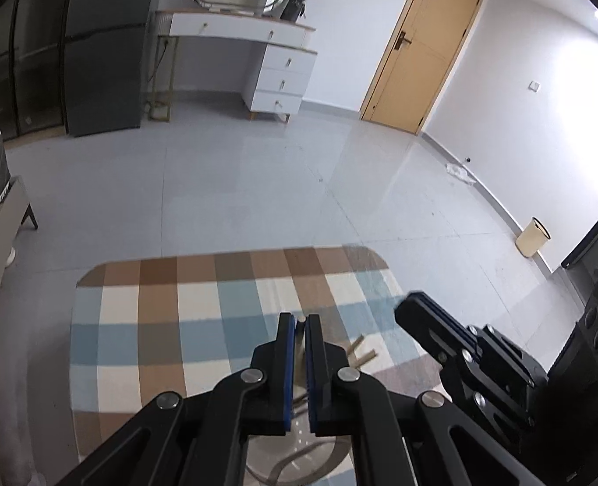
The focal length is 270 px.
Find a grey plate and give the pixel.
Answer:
[293, 453]

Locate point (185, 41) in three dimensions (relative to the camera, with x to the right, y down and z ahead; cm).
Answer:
(-78.9, -143.6, 139.0)

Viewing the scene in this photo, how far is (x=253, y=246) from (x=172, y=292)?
0.58 meters

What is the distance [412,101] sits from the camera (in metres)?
2.46

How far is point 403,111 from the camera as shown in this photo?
2535 mm

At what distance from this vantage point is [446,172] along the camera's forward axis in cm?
227.4

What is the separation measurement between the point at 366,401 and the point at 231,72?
2.21m

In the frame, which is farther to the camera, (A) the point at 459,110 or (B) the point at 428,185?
(A) the point at 459,110

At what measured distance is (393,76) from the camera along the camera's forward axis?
2156 millimetres

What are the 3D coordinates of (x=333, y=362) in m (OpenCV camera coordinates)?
(0.012, 0.041, 0.087)

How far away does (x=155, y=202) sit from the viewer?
960mm

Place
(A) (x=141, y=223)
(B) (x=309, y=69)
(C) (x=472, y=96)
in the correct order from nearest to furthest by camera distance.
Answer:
(A) (x=141, y=223)
(B) (x=309, y=69)
(C) (x=472, y=96)

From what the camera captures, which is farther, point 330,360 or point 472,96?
point 472,96

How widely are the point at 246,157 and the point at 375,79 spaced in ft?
5.56

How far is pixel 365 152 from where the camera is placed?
1876mm

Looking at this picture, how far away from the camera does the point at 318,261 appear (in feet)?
1.64

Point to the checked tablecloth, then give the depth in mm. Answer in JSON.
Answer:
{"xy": [145, 309], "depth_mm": 339}

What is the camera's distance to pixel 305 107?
2158 mm

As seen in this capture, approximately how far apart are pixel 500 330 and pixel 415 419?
143.6 cm
